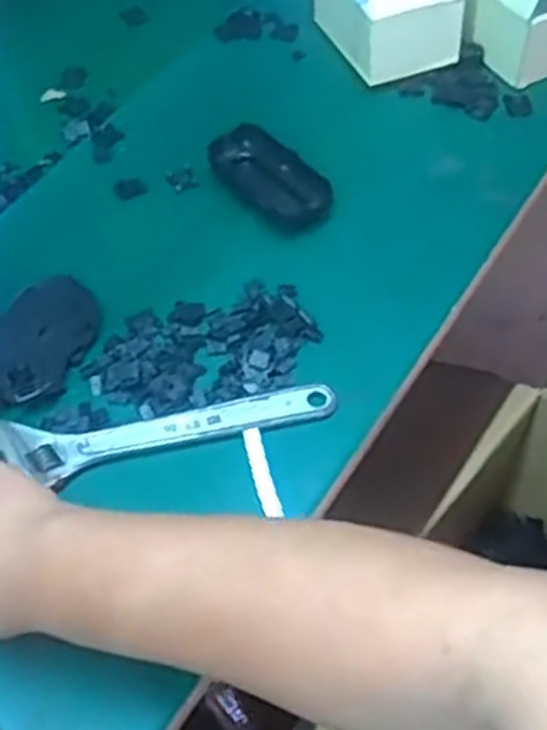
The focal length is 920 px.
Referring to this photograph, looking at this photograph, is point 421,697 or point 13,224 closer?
point 421,697

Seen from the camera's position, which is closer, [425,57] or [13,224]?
[13,224]

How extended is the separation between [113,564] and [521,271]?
1413 mm

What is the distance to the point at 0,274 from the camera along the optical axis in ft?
2.266

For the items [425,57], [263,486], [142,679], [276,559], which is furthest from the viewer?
[425,57]

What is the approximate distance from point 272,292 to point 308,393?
0.303 ft

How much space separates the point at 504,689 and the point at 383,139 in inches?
20.67

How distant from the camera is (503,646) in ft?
1.120

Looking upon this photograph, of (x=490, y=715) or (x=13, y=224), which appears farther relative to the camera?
(x=13, y=224)

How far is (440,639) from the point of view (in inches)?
14.01

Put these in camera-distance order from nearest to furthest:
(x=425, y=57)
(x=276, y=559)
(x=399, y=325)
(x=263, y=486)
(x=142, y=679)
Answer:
(x=276, y=559), (x=142, y=679), (x=263, y=486), (x=399, y=325), (x=425, y=57)

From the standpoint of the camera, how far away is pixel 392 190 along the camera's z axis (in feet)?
2.431

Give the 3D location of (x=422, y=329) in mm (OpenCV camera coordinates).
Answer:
(106, -25, 667)

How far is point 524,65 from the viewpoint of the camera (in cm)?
79.7

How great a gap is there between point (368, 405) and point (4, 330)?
26.2 cm

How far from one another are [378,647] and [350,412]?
267 millimetres

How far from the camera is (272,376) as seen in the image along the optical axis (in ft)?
2.053

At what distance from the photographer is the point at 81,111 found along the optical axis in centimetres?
81.6

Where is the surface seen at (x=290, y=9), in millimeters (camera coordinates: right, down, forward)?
(16, -342, 888)

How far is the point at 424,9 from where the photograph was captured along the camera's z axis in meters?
0.782

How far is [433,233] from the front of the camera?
28.07 inches

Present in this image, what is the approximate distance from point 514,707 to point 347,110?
563 millimetres

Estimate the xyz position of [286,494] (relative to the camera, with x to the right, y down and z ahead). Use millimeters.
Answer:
(8, 81, 575)
